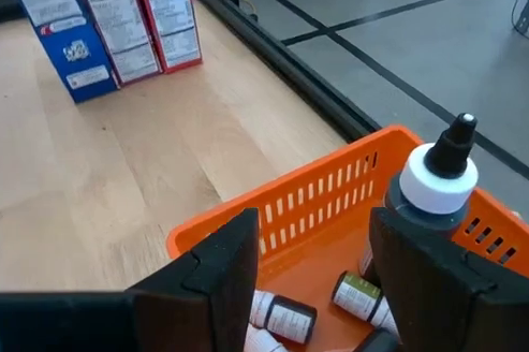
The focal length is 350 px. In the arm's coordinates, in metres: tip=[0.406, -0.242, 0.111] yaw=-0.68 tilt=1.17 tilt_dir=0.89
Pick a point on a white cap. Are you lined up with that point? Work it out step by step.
White cap: at (439, 195)
Spot straight below the gripper: (301, 329)
Offset right in the image ~ 0.050 m
Offset up in the image ~ 0.020 m
Image right, in the arm's axes = (cos(yaw), sin(yaw)) = (cos(-0.68), sin(-0.68)) = (0.778, -0.629)
Image up, in the arm's axes = (-sin(yaw), cos(yaw)) = (0.629, 0.778)
Move = offset right * image right + offset up * image up = 0.050 * (0.778, -0.629) + 0.020 * (0.629, 0.778) = (0.051, -0.016) m
Target = tip + move = (0.406, -0.242) + (0.051, -0.016) = (0.457, -0.258) m
Distance to move = sqrt(0.051**2 + (-0.016)**2) = 0.053 m
Lined up (within 0.02 m)? 0.053 >= 0.02, so no
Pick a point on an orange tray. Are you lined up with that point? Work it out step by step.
Orange tray: at (314, 203)
Spot straight below the gripper: (301, 329)
Offset right in the image ~ 0.011 m
Offset up in the image ~ 0.068 m
Image right, in the arm's axes = (cos(yaw), sin(yaw)) = (cos(-0.68), sin(-0.68)) = (0.778, -0.629)
Image up, in the arm's axes = (-sin(yaw), cos(yaw)) = (0.629, 0.778)
Move = offset right * image right + offset up * image up = 0.011 * (0.778, -0.629) + 0.068 * (0.629, 0.778) = (0.051, 0.046) m
Target = tip + move = (0.406, -0.242) + (0.051, 0.046) = (0.457, -0.196) m
Distance to move = sqrt(0.051**2 + 0.046**2) = 0.069 m
Lined up (within 0.02 m)? 0.069 >= 0.02, so no
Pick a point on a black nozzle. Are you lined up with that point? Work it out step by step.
Black nozzle: at (447, 154)
Spot straight below the gripper: (301, 329)
Offset right in the image ~ 0.052 m
Offset up in the image ~ 0.028 m
Image right, in the arm's axes = (cos(yaw), sin(yaw)) = (cos(-0.68), sin(-0.68)) = (0.778, -0.629)
Image up, in the arm's axes = (-sin(yaw), cos(yaw)) = (0.629, 0.778)
Move = offset right * image right + offset up * image up = 0.052 * (0.778, -0.629) + 0.028 * (0.629, 0.778) = (0.058, -0.011) m
Target = tip + move = (0.406, -0.242) + (0.058, -0.011) = (0.464, -0.253) m
Distance to move = sqrt(0.058**2 + (-0.011)**2) = 0.059 m
Lined up (within 0.02 m)? 0.059 >= 0.02, so no
